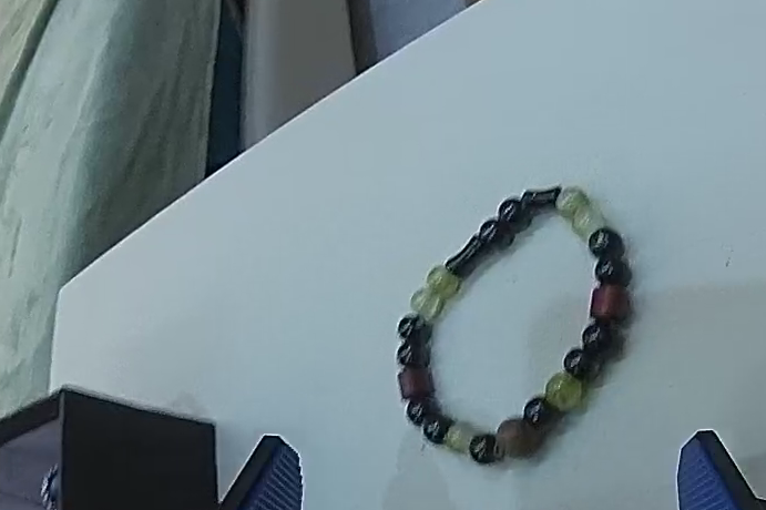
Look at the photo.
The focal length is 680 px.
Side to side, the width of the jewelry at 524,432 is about 0.068 m.
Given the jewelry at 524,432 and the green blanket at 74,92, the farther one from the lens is the green blanket.
